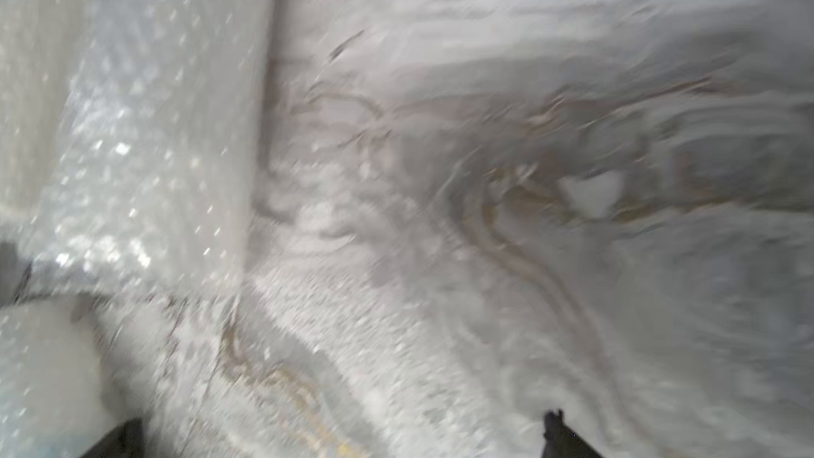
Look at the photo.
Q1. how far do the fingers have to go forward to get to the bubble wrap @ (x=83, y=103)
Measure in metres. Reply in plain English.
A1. The approach depth from the fingertips to the bubble wrap @ (x=83, y=103) is about 0.123 metres.

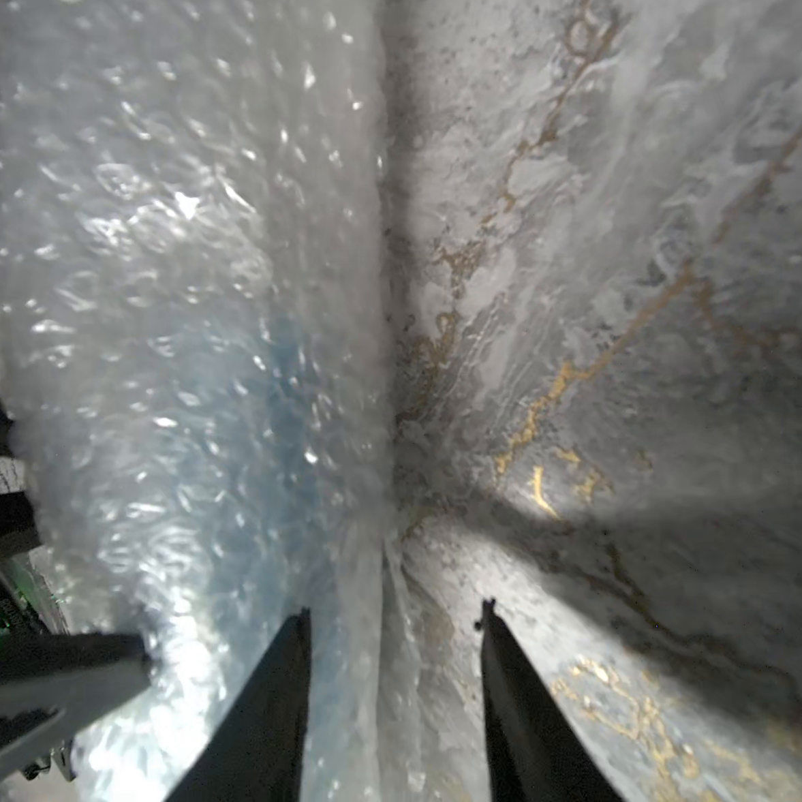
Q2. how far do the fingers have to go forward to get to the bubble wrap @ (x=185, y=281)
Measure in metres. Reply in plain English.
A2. The approach depth from the fingertips to the bubble wrap @ (x=185, y=281) is about 0.030 metres.

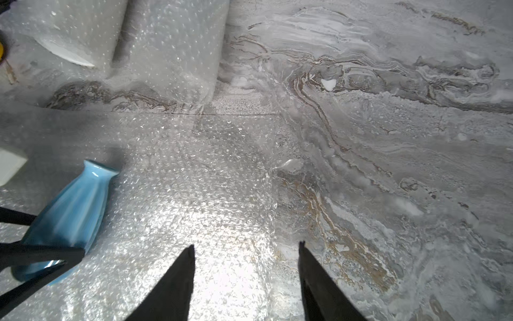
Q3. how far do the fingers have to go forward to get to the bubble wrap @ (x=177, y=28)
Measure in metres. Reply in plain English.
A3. The approach depth from the fingertips to the bubble wrap @ (x=177, y=28) is about 0.174 metres.

